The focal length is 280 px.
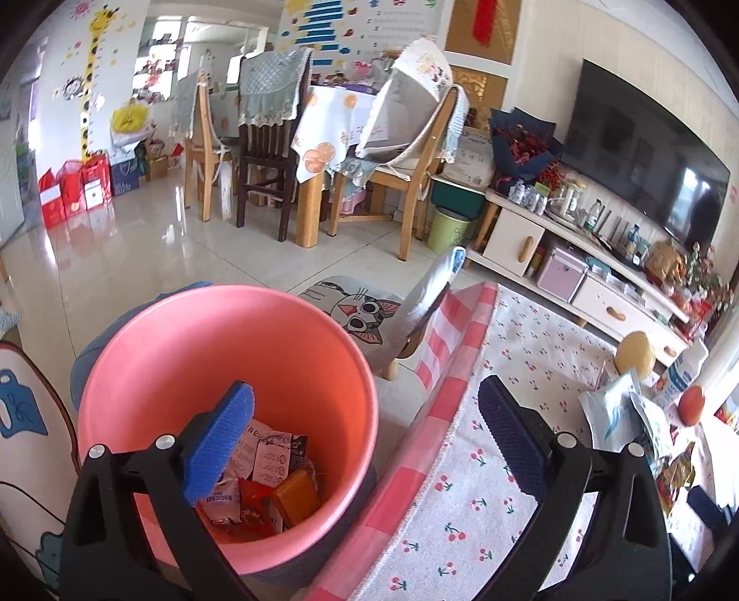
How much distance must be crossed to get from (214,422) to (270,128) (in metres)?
1.32

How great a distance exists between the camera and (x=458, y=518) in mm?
153

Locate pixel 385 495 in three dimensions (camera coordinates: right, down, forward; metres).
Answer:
(0.015, 0.139, 0.170)

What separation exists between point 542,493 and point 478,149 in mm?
1600

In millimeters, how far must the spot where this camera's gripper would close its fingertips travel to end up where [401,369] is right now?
734

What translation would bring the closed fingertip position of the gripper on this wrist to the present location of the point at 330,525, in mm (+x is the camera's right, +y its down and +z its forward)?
(-17, 78, -21)

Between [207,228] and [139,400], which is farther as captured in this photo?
[207,228]

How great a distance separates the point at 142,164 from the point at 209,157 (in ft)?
5.37

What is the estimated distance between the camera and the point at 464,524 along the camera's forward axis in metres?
0.15

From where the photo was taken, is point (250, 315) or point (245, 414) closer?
point (245, 414)

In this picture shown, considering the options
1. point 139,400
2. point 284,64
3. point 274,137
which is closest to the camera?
point 139,400

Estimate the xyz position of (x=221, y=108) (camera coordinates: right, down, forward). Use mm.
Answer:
(-812, -1096, 1173)

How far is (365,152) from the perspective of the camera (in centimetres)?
111.8

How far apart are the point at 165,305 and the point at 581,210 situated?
5.708 feet

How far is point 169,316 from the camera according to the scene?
0.20 metres

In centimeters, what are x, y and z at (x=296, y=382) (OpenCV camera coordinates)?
(-6.7, 7.8, 26.6)

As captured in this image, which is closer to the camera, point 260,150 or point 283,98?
point 283,98

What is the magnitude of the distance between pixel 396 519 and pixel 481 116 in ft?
5.82

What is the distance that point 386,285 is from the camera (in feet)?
4.03

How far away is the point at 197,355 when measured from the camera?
23.8cm

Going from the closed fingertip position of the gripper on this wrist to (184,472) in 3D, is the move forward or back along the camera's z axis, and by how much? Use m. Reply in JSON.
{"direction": "back", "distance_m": 0.076}

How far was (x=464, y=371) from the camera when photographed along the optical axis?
10.98 inches

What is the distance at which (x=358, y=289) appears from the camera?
0.69 meters

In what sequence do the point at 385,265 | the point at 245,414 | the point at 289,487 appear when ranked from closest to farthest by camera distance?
the point at 245,414 < the point at 289,487 < the point at 385,265

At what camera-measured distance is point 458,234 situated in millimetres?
1454

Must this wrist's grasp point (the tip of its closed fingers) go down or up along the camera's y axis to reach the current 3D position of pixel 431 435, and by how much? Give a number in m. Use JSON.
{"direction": "down", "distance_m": 0.076}

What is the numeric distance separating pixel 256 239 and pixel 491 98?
5.059ft
